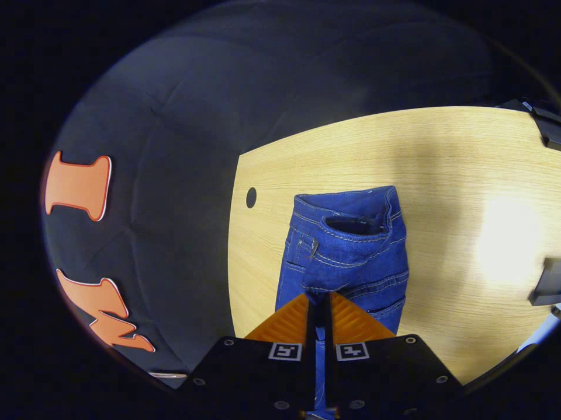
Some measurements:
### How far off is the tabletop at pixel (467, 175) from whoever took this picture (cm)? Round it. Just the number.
12

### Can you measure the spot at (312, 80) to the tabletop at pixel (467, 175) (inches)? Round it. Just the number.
24

